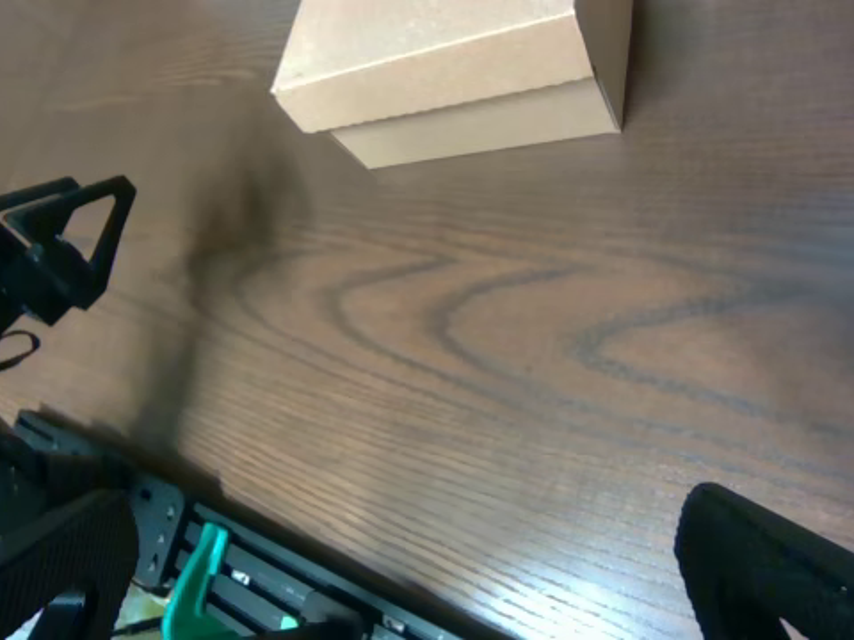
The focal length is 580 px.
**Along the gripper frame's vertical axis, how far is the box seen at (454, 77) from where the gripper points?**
Move 6.0 centimeters up.

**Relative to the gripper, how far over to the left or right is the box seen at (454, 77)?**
From here, 2.8 centimeters to the right.

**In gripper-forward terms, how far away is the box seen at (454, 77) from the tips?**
Roughly 27.2 centimeters ahead of the tips.

